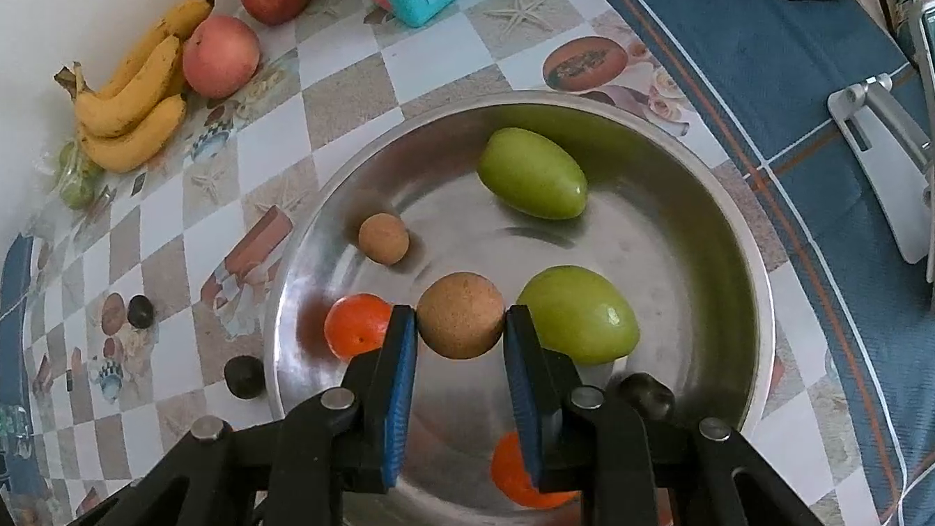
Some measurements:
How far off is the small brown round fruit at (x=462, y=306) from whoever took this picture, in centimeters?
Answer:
11.4 centimeters
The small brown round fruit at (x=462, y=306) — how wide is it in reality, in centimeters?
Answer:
2.4 centimeters
